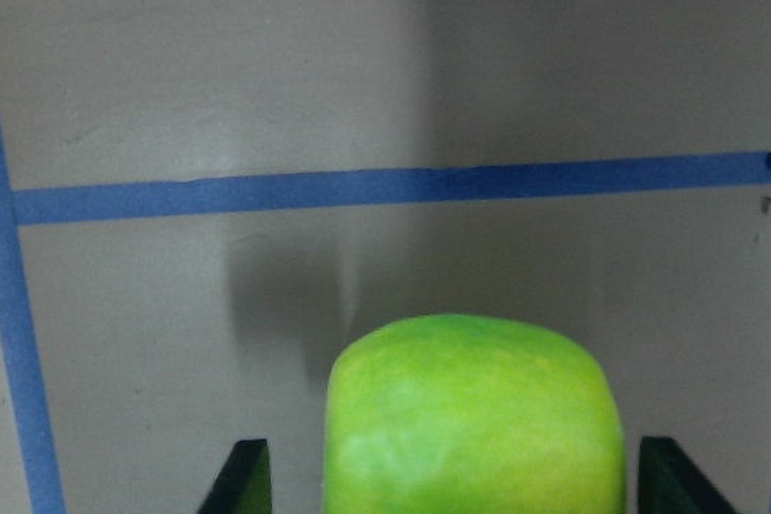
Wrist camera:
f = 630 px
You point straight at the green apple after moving 1 mm to the right and 18 mm up.
